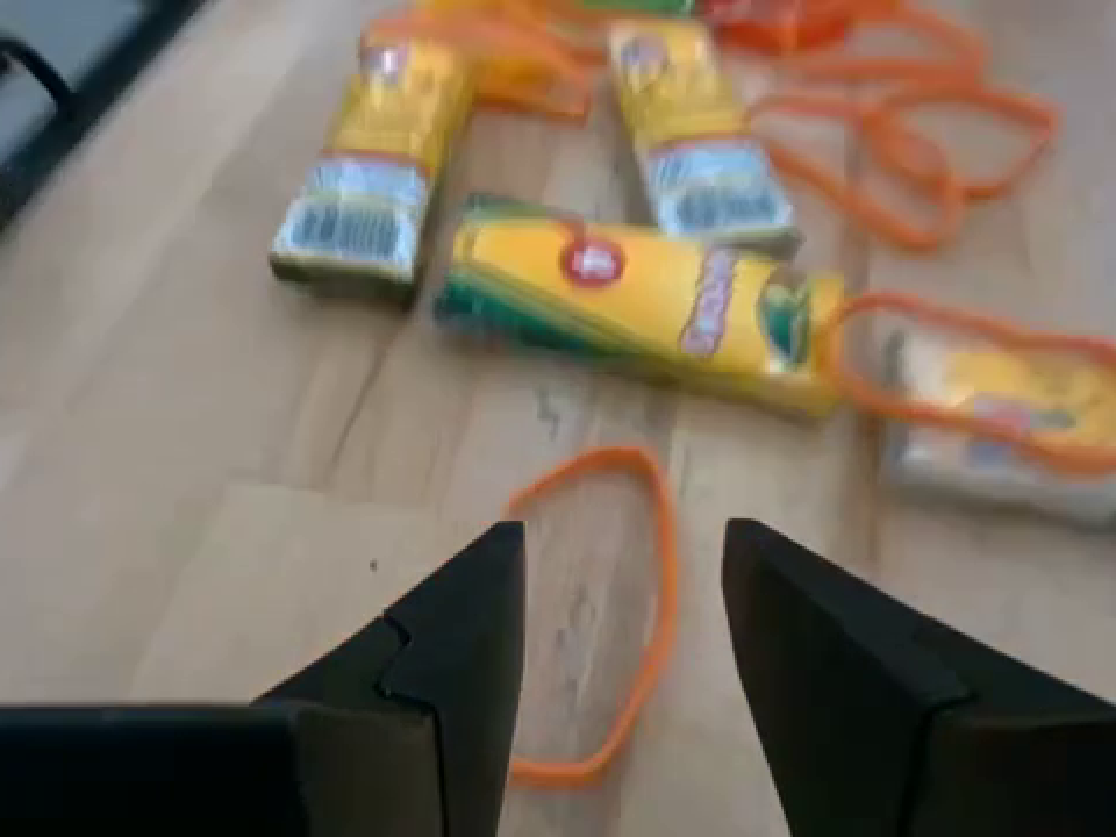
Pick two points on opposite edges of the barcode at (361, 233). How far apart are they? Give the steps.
Actual span ≈ 2.5 cm
Edge pixels: (294, 226), (398, 237)
Span in pixels = √((398 - 294)² + (237 - 226)²) = 105 px
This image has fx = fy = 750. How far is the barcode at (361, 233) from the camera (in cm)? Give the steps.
Depth = focal length · actual span / span in pixels = 750 · 2.5 / 105 = 17.9 cm
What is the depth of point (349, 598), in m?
0.15
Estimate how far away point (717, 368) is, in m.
0.17
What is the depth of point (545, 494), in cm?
16.6
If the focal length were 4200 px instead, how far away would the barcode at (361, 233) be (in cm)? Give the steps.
Depth = focal length · actual span / span in pixels = 4200 · 2.5 / 105 = 100.0 cm
